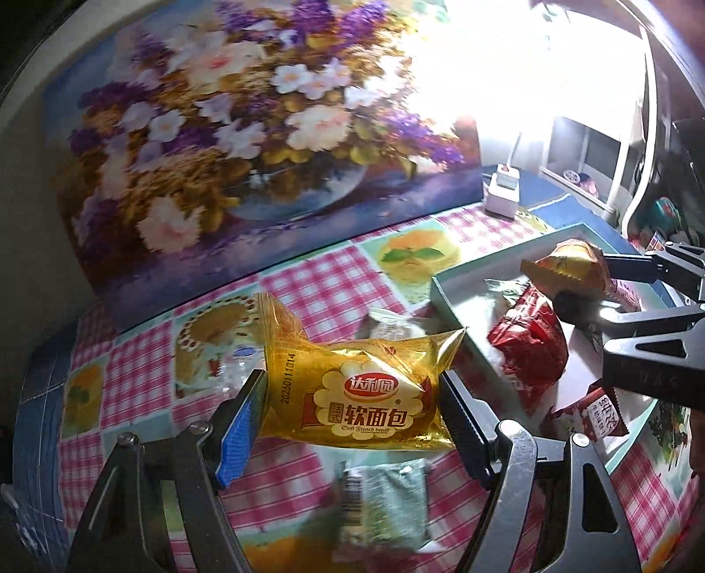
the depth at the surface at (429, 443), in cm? I'd say 10.4 centimetres.
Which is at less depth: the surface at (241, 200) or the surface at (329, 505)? That's the surface at (329, 505).
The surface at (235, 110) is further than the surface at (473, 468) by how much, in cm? The surface at (235, 110) is 15.1 centimetres farther back.
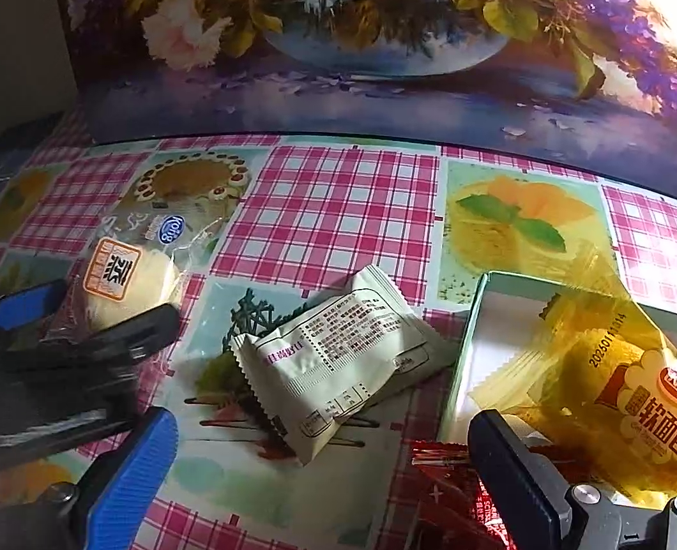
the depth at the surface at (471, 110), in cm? I'd say 24.6 centimetres.
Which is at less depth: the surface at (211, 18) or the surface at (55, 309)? That's the surface at (55, 309).
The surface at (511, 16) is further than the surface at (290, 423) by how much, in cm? The surface at (511, 16) is 3.9 centimetres farther back.
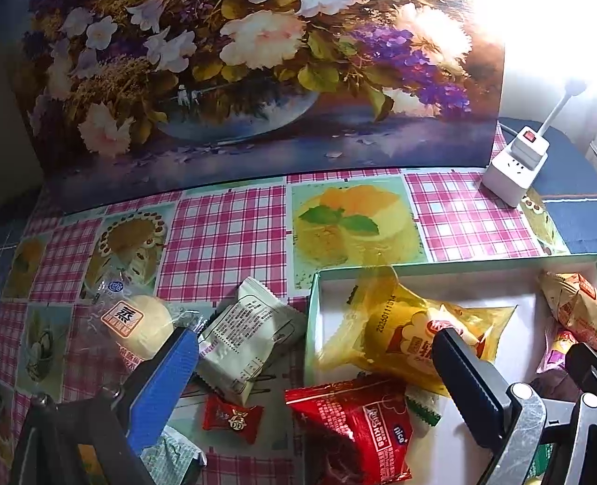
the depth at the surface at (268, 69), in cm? I'd say 22.9 centimetres.
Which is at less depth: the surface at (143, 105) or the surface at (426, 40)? That's the surface at (426, 40).
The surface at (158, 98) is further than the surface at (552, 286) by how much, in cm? The surface at (158, 98) is 7.5 centimetres farther back.
